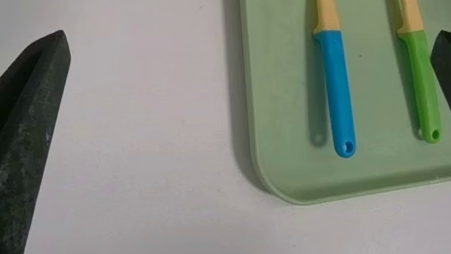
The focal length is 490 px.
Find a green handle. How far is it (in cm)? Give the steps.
Pixel: (415, 38)
Edge pixels: (411, 32), (437, 141)
Span in the image = sqrt((437 - 411)**2 + (141 - 32)**2) = 112 px
Actual span ~ 7.7 cm
Depth = focal length * actual span / span in the image = 490 * 7.7 / 112 = 33.7 cm
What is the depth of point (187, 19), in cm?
28.2
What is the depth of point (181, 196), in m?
0.27
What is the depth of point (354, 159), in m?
0.31
